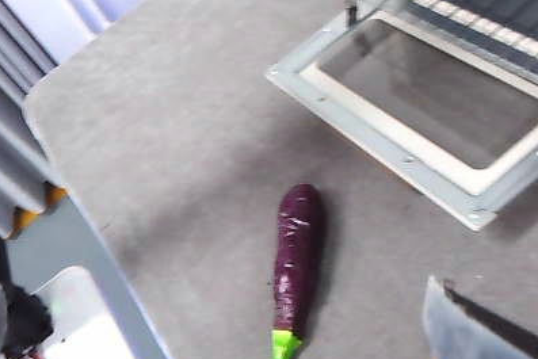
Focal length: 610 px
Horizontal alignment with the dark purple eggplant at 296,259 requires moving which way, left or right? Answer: Easy: right.
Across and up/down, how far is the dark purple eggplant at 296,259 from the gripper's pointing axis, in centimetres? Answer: Move 6.3 cm right and 18.2 cm down.
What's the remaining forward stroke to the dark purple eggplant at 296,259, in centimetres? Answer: Approximately 36.2 cm.
